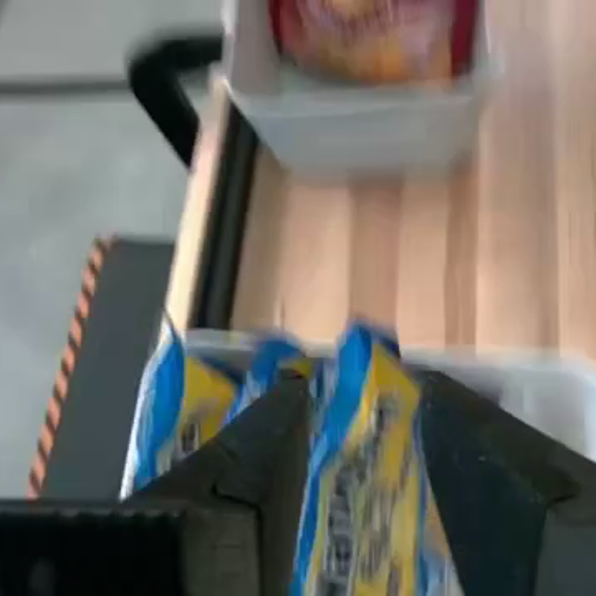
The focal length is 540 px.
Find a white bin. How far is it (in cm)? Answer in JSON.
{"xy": [340, 131], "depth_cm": 29.4}
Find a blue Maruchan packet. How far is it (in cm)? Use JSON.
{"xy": [373, 547], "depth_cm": 18.3}
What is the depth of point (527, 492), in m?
0.063
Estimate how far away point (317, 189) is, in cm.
33.1
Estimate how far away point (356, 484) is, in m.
0.181
